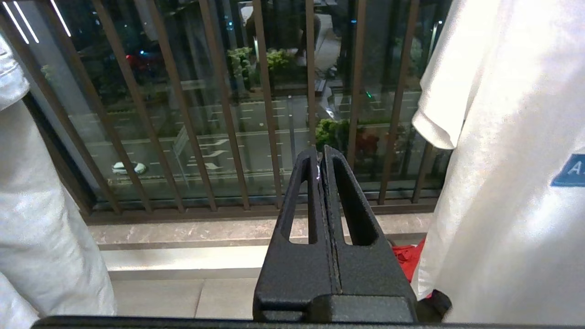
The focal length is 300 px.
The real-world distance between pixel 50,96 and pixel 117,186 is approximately thirty-eight centimetres.
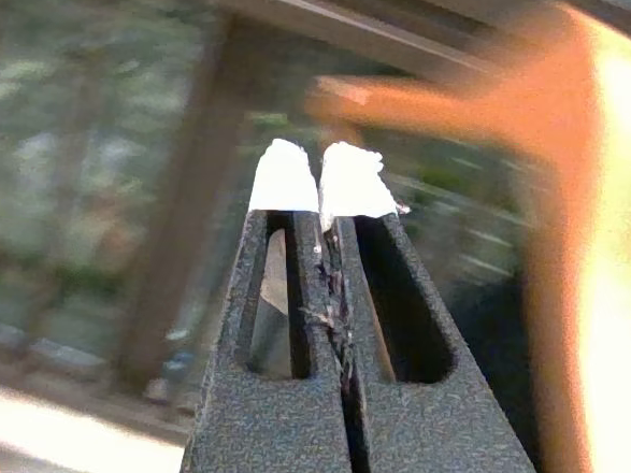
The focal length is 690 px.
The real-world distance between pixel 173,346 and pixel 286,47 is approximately fifty-five centimetres.
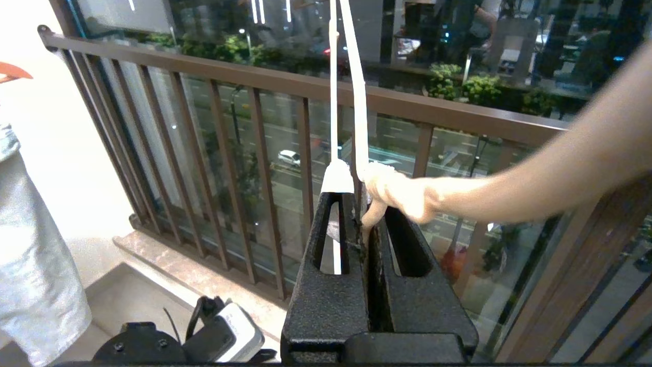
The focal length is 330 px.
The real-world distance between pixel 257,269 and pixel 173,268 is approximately thirty-eight centimetres.
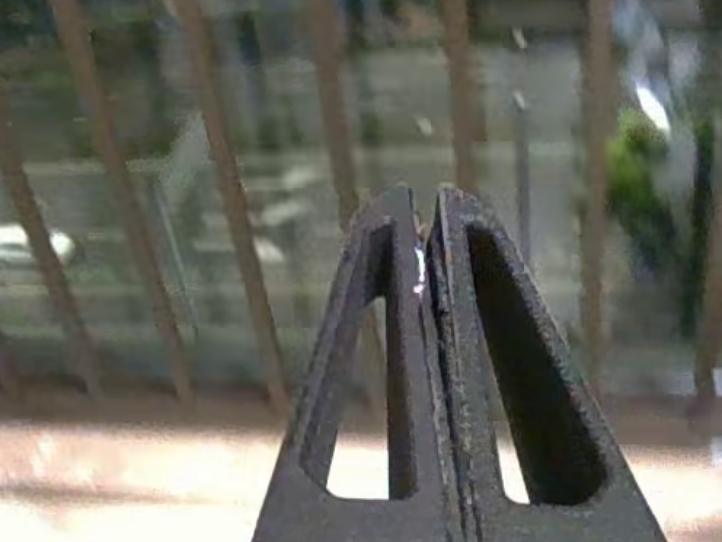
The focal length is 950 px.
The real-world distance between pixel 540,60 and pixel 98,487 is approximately eighty-one centimetres.
